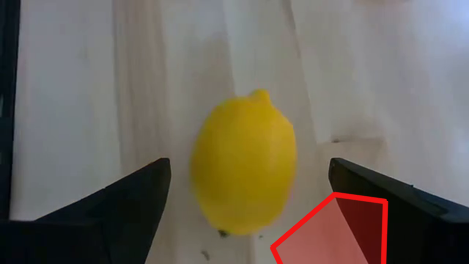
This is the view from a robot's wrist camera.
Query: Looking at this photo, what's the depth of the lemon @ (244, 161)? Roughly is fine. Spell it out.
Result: ten centimetres
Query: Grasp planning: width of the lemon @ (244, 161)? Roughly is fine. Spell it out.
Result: five centimetres
